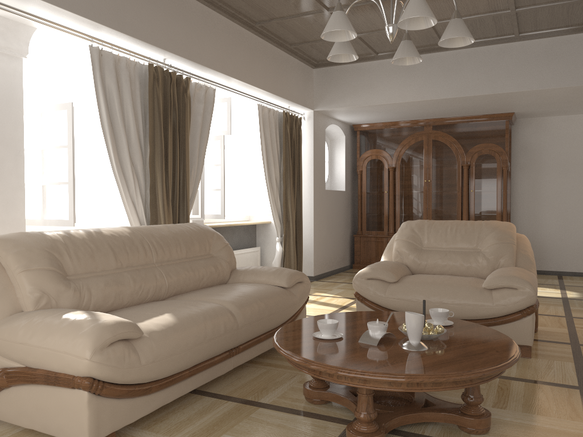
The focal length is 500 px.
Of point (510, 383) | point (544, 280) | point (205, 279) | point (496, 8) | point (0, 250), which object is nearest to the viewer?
point (0, 250)

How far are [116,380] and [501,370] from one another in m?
1.57

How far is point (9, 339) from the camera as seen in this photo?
85.7 inches

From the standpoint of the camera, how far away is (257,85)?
5448mm

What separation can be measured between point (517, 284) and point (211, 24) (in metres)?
3.45

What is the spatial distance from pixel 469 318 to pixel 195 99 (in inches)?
122

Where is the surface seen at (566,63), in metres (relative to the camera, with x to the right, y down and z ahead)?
(2.97, -1.67, 5.45)

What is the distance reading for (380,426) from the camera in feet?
7.12

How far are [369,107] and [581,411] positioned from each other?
4.73 m

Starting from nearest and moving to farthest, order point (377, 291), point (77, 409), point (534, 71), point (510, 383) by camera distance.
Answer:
point (77, 409) → point (510, 383) → point (377, 291) → point (534, 71)

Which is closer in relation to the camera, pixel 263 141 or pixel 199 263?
pixel 199 263

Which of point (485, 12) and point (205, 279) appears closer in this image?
point (205, 279)

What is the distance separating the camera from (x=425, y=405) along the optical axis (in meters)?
2.47

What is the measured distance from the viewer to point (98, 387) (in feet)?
6.63

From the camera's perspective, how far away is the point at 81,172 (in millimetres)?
4635

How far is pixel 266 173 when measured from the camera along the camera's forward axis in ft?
19.8

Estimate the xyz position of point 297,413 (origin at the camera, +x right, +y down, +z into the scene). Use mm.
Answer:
(30, 969, 2503)

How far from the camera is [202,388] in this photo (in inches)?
112

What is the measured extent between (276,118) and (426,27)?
413 centimetres

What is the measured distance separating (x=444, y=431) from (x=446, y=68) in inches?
187

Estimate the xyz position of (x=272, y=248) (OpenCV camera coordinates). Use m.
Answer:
(-0.26, 0.43, 7.12)

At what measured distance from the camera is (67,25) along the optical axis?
3.56 m

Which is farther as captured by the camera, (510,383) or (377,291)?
(377,291)
